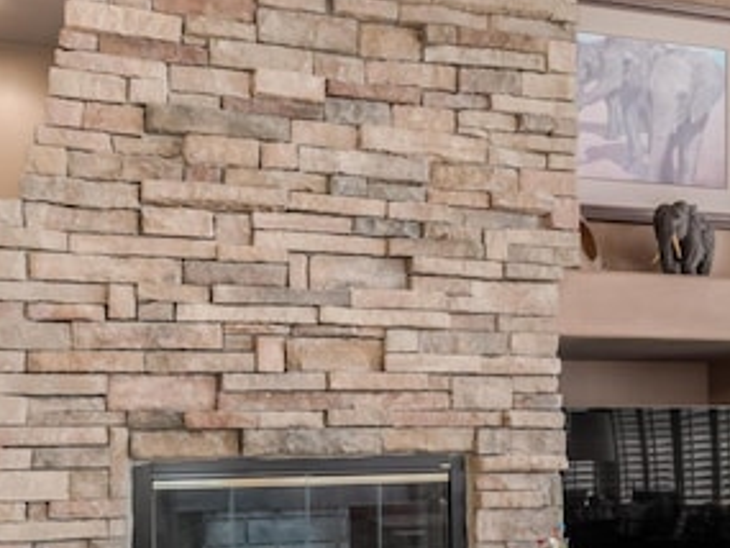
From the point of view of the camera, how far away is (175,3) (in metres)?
2.20

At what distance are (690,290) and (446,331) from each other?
0.81m

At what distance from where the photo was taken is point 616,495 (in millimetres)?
2609

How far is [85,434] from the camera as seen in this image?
196cm

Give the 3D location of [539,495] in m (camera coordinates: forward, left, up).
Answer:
(2.32, -0.51, -0.66)

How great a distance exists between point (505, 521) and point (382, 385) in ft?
1.79

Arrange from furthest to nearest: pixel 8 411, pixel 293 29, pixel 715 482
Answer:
pixel 715 482 > pixel 293 29 > pixel 8 411

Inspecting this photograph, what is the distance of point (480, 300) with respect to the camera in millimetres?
2347

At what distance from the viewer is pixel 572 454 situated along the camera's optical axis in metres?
2.58

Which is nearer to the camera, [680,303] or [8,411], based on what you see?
[8,411]

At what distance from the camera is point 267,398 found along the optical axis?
2118mm

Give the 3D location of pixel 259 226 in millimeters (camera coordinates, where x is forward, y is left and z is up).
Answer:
(2179, 290, 121)

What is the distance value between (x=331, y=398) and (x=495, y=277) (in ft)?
1.99

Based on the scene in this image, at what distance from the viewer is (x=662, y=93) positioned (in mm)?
3173

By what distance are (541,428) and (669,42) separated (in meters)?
1.67

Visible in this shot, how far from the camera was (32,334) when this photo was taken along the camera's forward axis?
196 cm

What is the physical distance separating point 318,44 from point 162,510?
136 centimetres

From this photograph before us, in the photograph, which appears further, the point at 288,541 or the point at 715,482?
the point at 715,482

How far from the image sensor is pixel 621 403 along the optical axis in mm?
3108

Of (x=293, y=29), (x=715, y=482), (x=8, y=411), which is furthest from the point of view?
(x=715, y=482)

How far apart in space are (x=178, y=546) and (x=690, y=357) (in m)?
2.12

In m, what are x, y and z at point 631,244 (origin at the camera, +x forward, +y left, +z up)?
(3.06, -0.97, 0.09)
